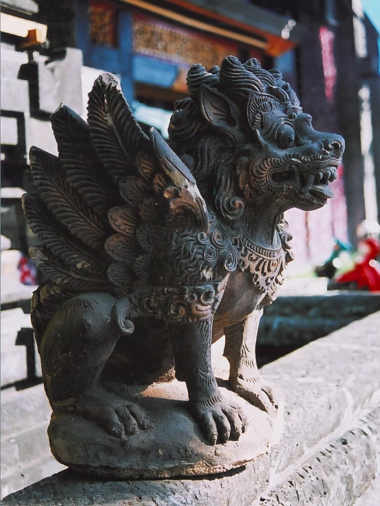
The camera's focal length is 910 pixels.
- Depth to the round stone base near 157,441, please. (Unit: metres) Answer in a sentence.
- From where the picture was taken, the round stone base near 157,441 is about 0.959 meters away.
